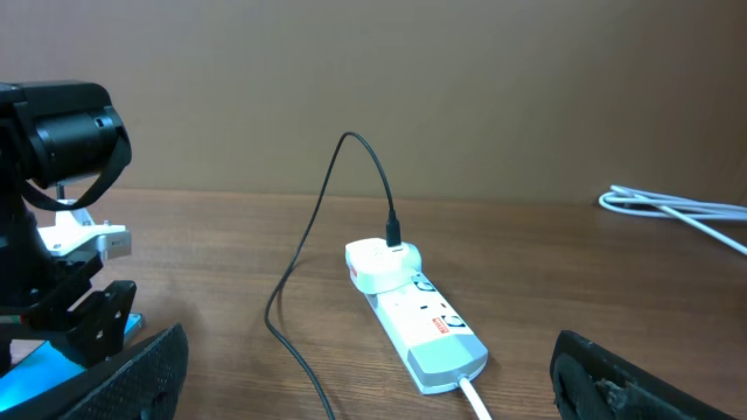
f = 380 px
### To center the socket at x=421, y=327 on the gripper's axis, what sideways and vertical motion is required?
right 0.044 m, then down 0.158 m

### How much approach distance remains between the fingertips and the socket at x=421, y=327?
0.184 m

